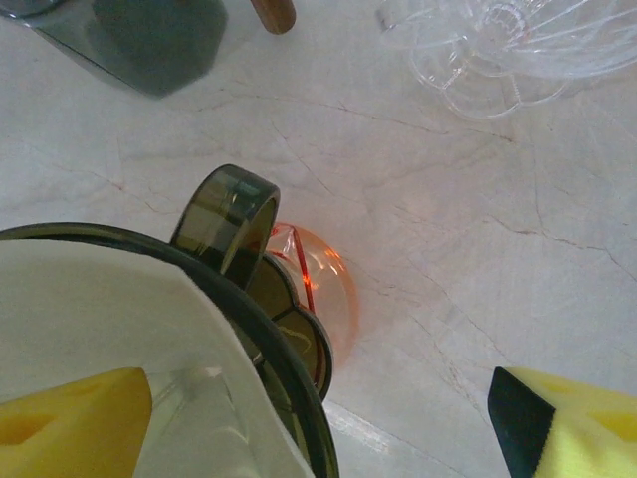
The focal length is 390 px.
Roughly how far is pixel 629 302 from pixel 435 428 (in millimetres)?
133

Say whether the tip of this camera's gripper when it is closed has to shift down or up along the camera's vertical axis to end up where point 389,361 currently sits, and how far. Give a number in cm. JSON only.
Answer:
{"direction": "down", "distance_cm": 3.8}

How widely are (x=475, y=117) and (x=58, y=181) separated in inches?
10.27

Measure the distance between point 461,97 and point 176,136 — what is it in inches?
6.79

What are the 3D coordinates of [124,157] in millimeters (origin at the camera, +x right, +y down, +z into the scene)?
(-119, -52, 245)

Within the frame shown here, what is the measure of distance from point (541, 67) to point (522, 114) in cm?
2.8

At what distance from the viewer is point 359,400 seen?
0.24 m

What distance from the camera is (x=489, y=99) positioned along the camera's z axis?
0.22 metres

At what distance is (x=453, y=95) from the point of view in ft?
0.74

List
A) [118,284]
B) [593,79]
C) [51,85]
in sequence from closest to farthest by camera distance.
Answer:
[118,284]
[593,79]
[51,85]

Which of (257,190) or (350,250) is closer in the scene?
(257,190)

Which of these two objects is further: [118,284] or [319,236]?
[319,236]

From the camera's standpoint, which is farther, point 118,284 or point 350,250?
point 350,250

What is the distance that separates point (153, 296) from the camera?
0.234 feet

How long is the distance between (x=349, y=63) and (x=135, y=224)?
165mm

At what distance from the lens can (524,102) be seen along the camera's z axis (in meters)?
0.22

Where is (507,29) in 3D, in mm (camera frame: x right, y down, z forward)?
(111, -121, 223)

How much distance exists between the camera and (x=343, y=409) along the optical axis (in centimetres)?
23.7

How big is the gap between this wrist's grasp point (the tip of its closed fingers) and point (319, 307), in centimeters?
14.4

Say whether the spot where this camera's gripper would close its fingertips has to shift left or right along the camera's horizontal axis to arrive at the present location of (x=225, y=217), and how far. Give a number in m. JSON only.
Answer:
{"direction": "left", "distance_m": 0.020}

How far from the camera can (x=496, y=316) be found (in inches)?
8.98

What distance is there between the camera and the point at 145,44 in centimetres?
24.1

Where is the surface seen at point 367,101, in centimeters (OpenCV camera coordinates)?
(3.2, -8.2, 23.1)

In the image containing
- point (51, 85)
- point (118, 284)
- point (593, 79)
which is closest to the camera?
point (118, 284)

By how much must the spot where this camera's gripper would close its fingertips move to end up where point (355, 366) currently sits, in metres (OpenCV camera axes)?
(0.024, 0.041, 0.143)

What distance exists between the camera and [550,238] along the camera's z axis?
0.22 meters
